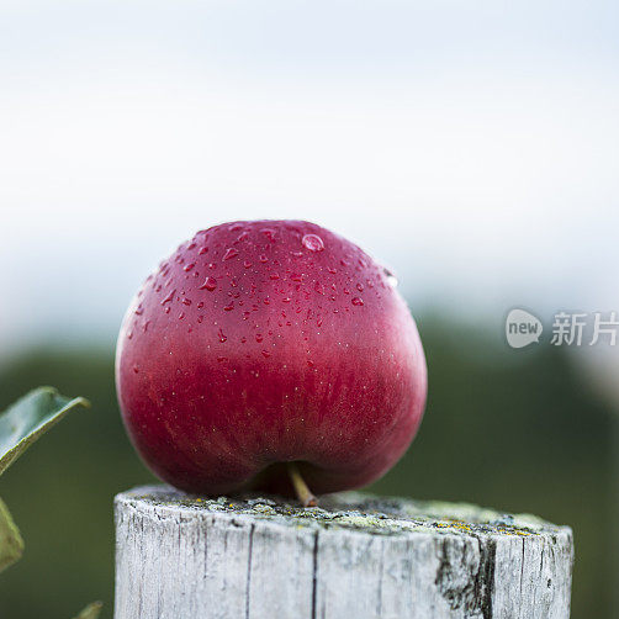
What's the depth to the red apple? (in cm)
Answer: 32.5 cm
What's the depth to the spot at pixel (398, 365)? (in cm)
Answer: 34.2 cm
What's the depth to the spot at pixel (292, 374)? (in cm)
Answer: 32.6 cm
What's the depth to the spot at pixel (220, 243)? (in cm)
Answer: 34.8 cm
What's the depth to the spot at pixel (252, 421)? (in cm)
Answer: 33.1 cm
